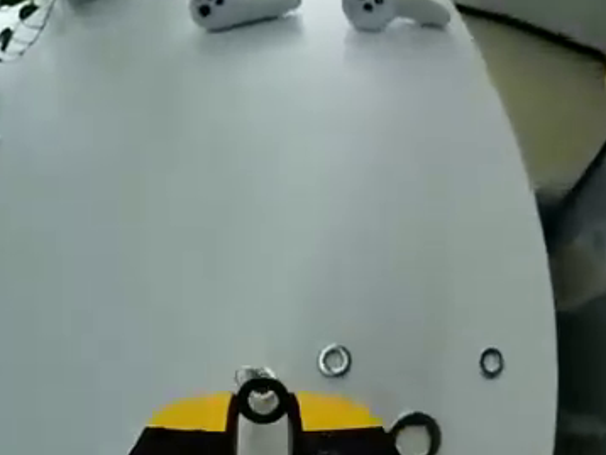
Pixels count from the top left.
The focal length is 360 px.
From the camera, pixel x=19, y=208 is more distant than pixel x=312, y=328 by 0.050 metres.
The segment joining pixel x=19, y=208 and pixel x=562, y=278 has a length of 0.482 metres.
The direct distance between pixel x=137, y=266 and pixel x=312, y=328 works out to 0.129 metres.
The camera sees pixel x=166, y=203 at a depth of 0.259 metres.
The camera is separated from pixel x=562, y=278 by 0.230 metres.
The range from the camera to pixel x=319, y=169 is 0.270 metres.
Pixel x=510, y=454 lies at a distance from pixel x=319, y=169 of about 0.245 metres.
